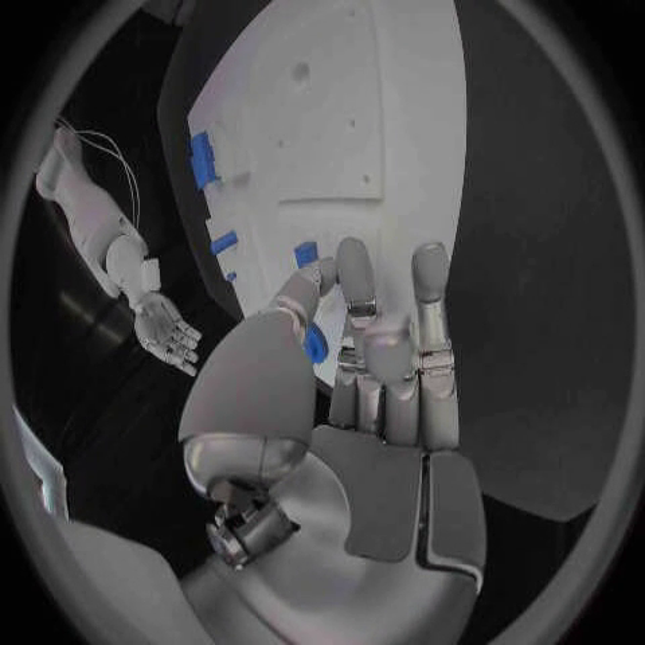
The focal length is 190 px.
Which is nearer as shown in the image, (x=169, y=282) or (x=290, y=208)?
(x=290, y=208)

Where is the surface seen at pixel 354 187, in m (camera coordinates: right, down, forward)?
(0.019, -0.078, 0.118)

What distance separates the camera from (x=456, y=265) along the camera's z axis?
0.114 m

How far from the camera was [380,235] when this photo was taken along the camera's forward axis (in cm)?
13.1

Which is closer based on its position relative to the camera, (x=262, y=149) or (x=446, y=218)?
(x=446, y=218)

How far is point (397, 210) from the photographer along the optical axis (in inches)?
4.58

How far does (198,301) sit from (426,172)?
1383 millimetres

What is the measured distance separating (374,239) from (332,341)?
0.411ft

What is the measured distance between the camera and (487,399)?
0.142 metres

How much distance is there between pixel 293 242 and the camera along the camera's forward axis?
0.613 feet

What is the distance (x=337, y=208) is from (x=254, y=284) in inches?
7.30

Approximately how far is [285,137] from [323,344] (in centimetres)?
19.1

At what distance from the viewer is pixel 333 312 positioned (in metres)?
0.204

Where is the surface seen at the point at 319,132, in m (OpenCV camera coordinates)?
(-0.006, -0.115, 0.109)

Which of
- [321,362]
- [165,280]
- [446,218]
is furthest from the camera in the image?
[165,280]

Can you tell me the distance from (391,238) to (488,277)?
0.078 metres

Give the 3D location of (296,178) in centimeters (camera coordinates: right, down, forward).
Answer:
(-2.8, -10.3, 14.2)

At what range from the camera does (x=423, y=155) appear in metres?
0.088

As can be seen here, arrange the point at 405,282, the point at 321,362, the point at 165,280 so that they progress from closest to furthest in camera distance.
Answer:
the point at 405,282 → the point at 321,362 → the point at 165,280

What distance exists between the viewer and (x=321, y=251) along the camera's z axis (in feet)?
0.552

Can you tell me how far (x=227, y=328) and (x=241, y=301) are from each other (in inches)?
28.73

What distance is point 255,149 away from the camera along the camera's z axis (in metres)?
0.152
